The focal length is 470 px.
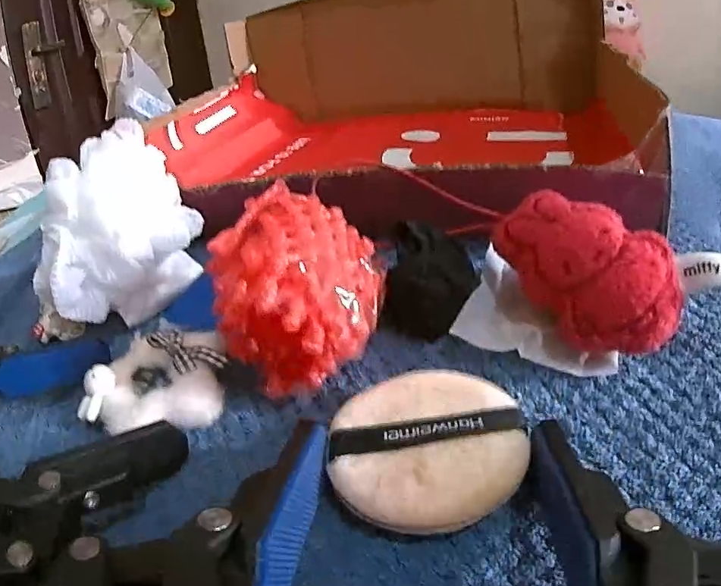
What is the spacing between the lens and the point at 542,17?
336mm

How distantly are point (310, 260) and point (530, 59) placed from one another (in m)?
0.346

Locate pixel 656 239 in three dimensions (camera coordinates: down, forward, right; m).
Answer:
(-0.018, 0.125, 0.093)

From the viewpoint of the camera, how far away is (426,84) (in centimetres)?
41.2

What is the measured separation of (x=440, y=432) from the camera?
0.113 meters

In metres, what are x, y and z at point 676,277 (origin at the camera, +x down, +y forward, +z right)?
(-0.006, 0.119, 0.096)

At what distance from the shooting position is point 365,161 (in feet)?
1.071

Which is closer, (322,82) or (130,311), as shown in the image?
(130,311)

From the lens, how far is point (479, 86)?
395mm

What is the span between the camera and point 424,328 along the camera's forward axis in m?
0.161

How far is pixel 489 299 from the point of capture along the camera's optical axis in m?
0.162

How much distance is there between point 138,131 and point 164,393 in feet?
0.434

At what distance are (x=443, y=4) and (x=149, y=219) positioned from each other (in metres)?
0.329

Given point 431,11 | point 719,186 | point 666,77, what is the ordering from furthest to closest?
1. point 666,77
2. point 431,11
3. point 719,186

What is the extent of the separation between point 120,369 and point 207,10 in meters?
1.744

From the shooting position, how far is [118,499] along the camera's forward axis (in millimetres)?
108

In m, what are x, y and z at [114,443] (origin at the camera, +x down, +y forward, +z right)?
(0.042, 0.116, -0.072)

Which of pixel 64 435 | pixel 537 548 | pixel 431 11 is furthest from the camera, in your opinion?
pixel 431 11

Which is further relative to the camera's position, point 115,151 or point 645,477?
point 115,151

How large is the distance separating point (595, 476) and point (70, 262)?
0.213 meters

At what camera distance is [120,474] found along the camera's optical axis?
11.1 centimetres

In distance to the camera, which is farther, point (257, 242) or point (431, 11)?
point (431, 11)

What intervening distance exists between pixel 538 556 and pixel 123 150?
223 mm
